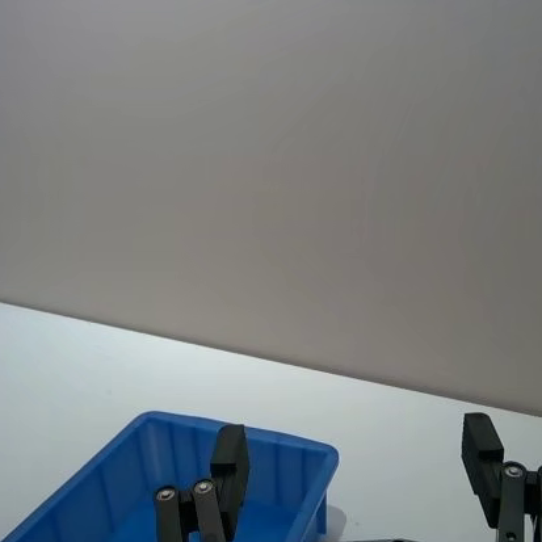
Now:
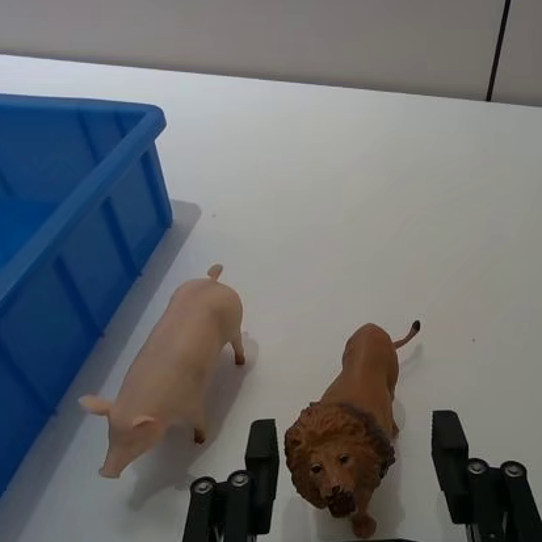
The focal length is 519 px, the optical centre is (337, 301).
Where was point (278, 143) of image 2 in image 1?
[402, 453]
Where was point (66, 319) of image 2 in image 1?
out of view
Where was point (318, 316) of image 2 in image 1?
out of view
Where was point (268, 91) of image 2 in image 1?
[388, 396]
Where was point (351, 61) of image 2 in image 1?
[455, 378]
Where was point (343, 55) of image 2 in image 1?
[449, 374]
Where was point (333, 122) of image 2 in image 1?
[444, 434]
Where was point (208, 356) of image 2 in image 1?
out of view
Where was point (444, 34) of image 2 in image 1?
[532, 369]
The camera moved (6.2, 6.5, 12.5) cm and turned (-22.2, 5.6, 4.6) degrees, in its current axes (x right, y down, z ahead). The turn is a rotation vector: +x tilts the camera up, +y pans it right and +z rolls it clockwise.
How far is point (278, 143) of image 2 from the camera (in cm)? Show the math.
Match in image 1: (402, 453)
Lens distortion: small
With the camera's turn undone = (402, 453) rotated by (22.2, -5.6, -4.6) degrees = (353, 244)
Disparity in y = 244 - 143 = 101 px
Pixels from centre = 244 - 301 = -57 px
Depth = (focal length · move down - pixels from centre · move ahead) / disparity = (519 · 6.5 - (-57) · 12.5) / 101 = (3373.5 - (-712.5)) / 101 = 4086 / 101 = 40.5 cm
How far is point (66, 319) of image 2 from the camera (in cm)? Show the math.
Match in image 1: out of view, so can't triangulate
Depth by eye ≈ 23.6 cm
